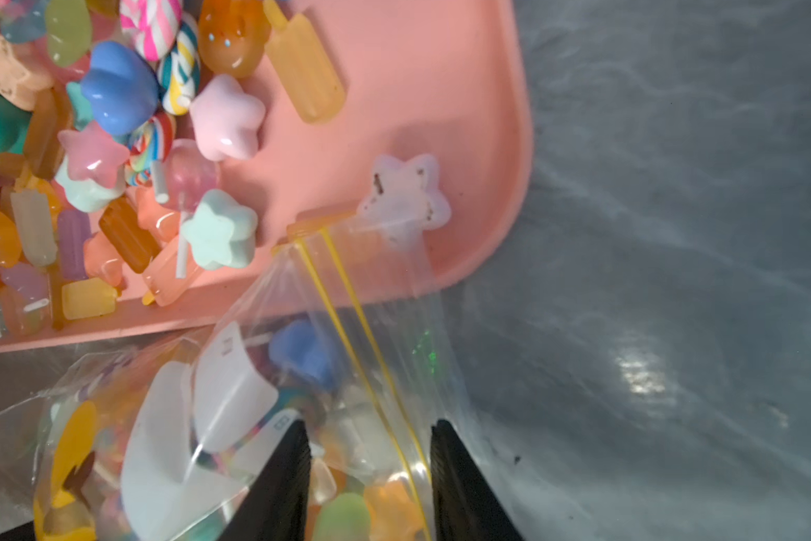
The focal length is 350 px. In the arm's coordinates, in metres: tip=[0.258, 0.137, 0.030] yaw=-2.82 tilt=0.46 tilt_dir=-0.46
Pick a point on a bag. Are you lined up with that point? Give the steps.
Bag: at (259, 410)
Where the gripper would land: (391, 400)
Error right in the image ≈ -0.022 m
Error up in the image ≈ 0.015 m, ignoring height (the point only appears below the landing spot because of the viewpoint)
Image right, in the arm's axes = (cos(yaw), sin(yaw)) = (cos(-2.82), sin(-2.82)) = (-0.949, -0.316)
Image up, in the arm's axes = (-sin(yaw), cos(yaw)) = (0.316, -0.949)
Move = error right · image right + error up · image up = -0.022 · (-0.949, -0.316) + 0.015 · (0.316, -0.949) = (0.026, -0.007) m
New position = tip + move = (0.258, 0.137) + (0.026, -0.007) = (0.284, 0.130) m
Distance to move = √(0.026² + (-0.007)²) = 0.027 m
Lined up (within 0.02 m)? 0.027 ≥ 0.02, so no
